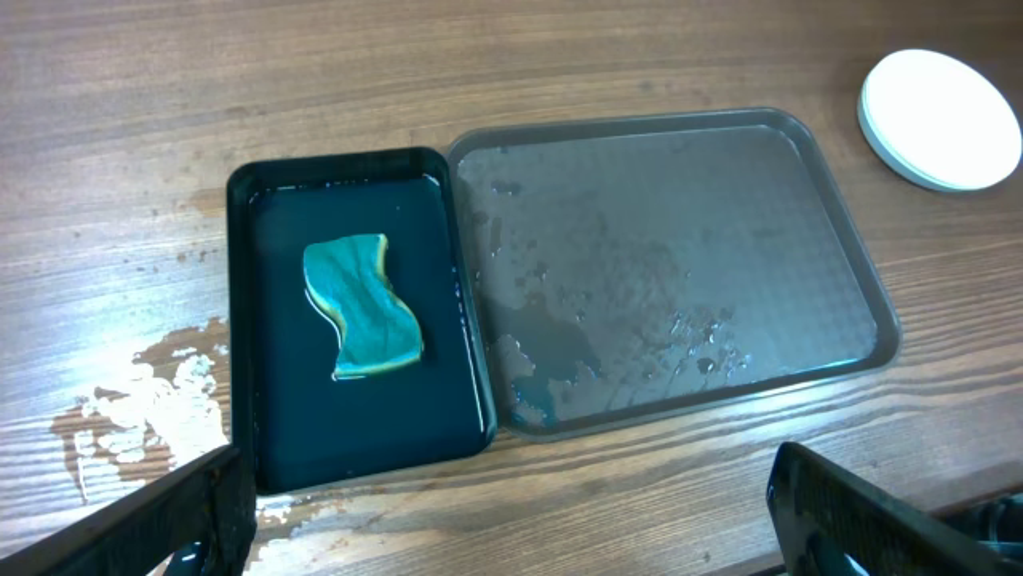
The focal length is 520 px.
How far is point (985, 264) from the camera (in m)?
0.55
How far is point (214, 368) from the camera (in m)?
0.41
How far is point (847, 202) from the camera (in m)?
0.55
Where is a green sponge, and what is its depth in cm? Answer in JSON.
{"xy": [354, 298], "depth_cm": 41.2}
